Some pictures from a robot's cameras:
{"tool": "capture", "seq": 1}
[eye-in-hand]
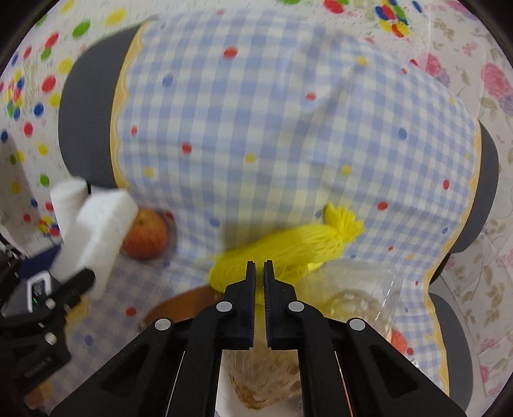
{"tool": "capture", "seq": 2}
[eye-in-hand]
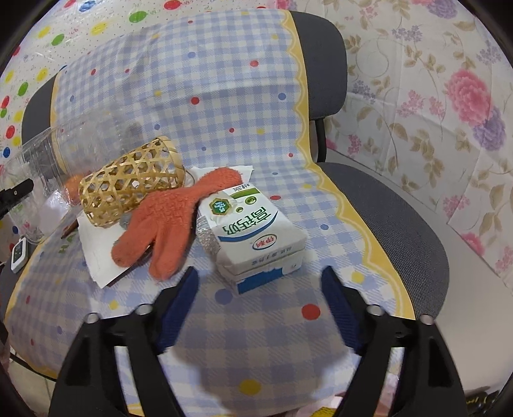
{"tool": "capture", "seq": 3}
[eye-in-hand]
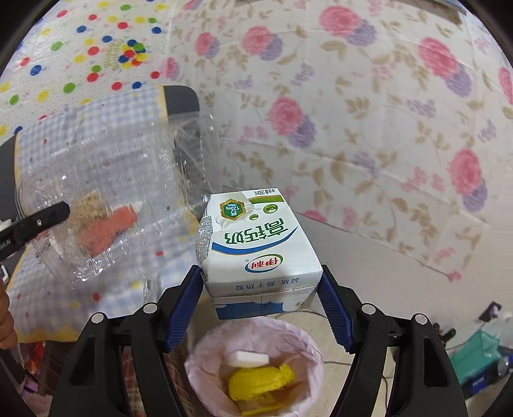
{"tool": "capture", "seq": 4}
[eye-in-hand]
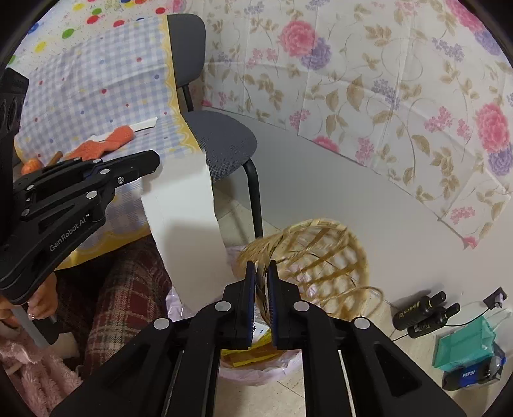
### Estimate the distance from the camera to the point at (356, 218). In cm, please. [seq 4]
around 53.0 centimeters

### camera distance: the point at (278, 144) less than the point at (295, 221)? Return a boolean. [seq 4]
true

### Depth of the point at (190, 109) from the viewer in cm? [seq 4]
around 51.8 centimeters

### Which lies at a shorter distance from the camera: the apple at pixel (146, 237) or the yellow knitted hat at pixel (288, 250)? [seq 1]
the yellow knitted hat

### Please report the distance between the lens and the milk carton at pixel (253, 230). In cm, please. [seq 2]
around 17.1 centimeters

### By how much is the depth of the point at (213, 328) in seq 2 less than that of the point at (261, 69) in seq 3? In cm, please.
32.0 centimeters

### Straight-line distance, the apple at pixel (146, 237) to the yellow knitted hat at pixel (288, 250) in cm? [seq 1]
around 19.3 centimeters

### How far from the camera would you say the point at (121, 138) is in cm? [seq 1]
around 19.8 centimeters

